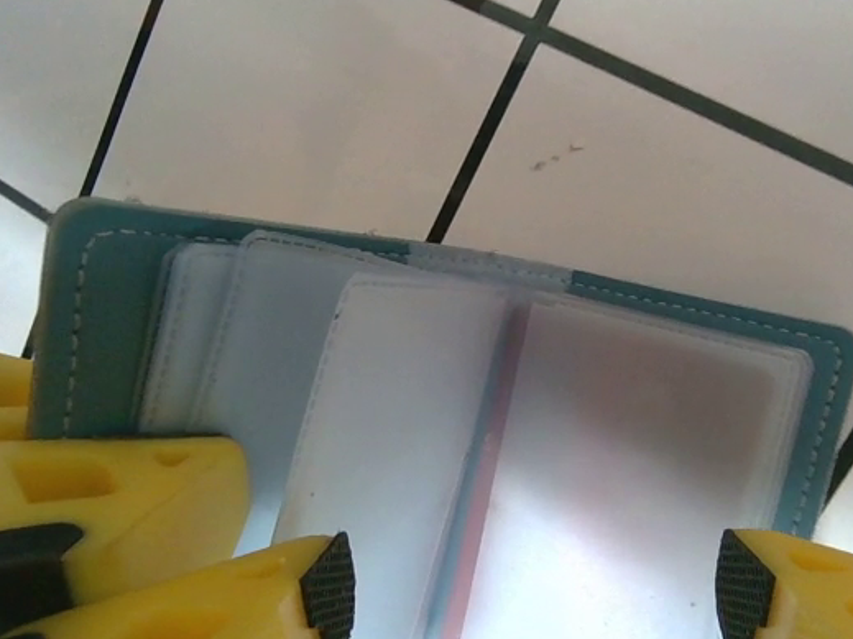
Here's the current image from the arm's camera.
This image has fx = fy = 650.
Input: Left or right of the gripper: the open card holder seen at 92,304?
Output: Left.
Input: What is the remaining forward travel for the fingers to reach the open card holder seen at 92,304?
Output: 1.0 cm.
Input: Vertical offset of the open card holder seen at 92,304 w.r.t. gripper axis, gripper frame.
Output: Up: 3.7 cm.
